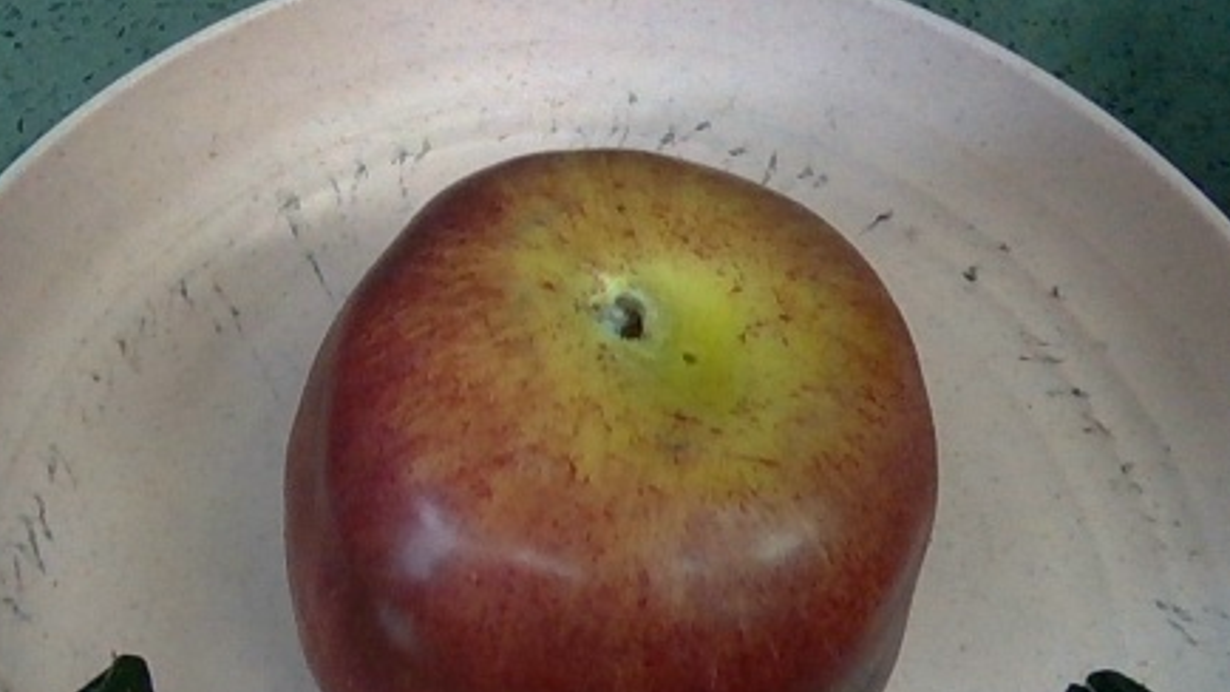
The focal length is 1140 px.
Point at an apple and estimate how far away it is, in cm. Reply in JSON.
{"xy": [610, 486], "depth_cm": 10.5}
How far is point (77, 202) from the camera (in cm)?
17.8
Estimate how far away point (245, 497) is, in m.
0.179
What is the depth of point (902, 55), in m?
0.189
